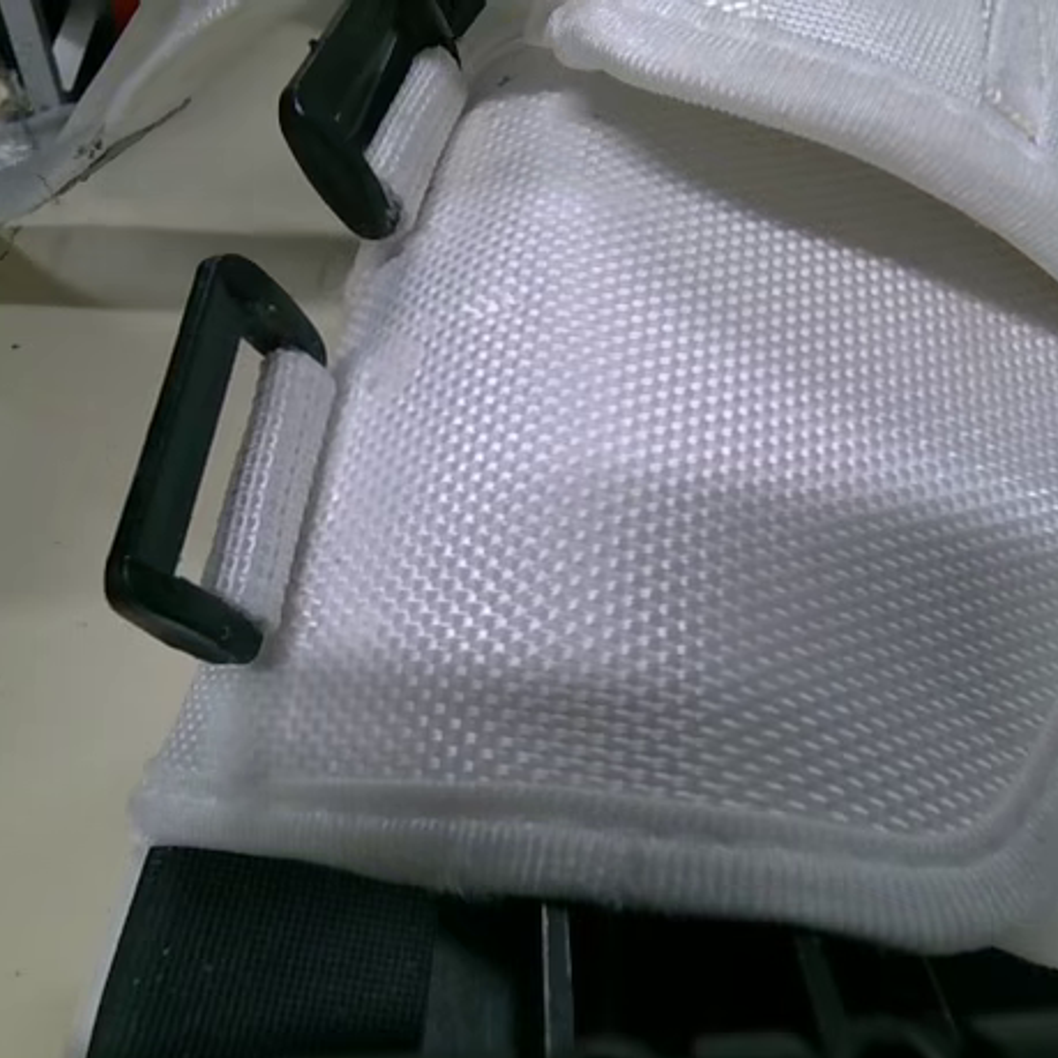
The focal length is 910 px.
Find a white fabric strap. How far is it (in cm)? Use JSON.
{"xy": [259, 529], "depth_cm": 7.0}
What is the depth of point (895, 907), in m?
0.062
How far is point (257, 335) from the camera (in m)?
0.072
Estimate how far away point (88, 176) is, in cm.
15.7
